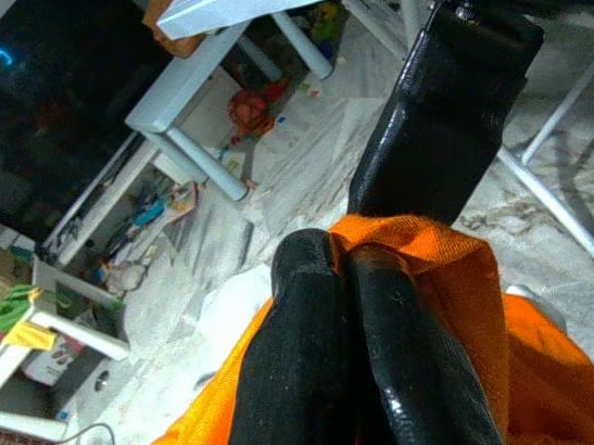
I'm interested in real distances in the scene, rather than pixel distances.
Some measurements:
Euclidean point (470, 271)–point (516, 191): 1.009 metres.
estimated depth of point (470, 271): 0.088 metres.
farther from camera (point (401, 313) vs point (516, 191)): Point (516, 191).
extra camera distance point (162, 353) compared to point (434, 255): 1.451 metres.
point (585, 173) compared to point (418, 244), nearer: Point (418, 244).
